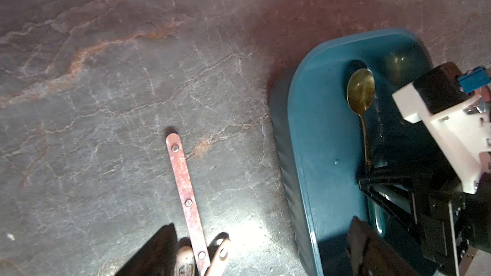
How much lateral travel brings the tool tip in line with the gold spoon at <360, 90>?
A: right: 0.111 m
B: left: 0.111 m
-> A
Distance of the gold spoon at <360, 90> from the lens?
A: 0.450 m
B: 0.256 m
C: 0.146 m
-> B
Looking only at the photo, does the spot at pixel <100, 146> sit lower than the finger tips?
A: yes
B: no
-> B
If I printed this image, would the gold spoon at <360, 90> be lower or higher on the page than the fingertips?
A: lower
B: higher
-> B
